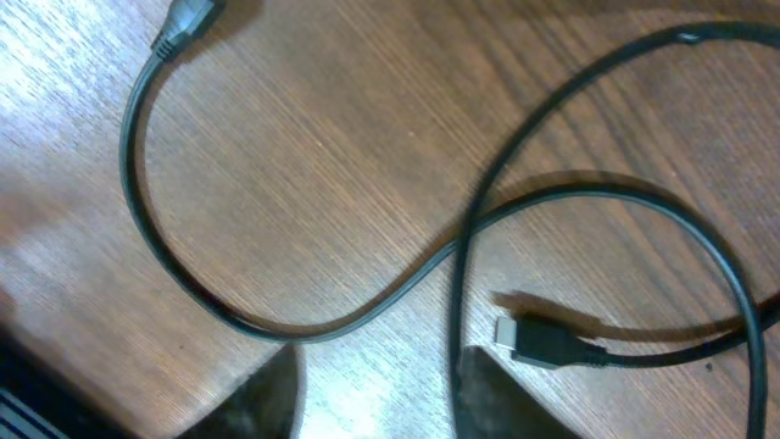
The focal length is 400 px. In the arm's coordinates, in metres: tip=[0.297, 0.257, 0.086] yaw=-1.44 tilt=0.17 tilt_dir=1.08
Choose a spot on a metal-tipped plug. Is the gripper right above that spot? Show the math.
Metal-tipped plug: at (527, 338)
Where the gripper would land: (415, 228)
Gap right in the picture ≈ 0.054 m
Gap up in the picture ≈ -0.048 m
Picture right, in the arm's axes = (cos(yaw), sin(yaw)) = (cos(-1.44), sin(-1.44)) = (0.130, -0.991)
Picture up, in the arm's axes = (-sin(yaw), cos(yaw)) = (0.991, 0.130)
Move = gap right × picture right + gap up × picture up = 0.054 × (0.130, -0.991) + (-0.048) × (0.991, 0.130) = (-0.041, -0.060) m
New position = tip + move = (0.297, 0.257) + (-0.041, -0.060) = (0.256, 0.197) m
Length of the move = √((-0.041)² + (-0.060)²) = 0.073 m
Lined up (within 0.02 m)? 0.073 ≥ 0.02, so no
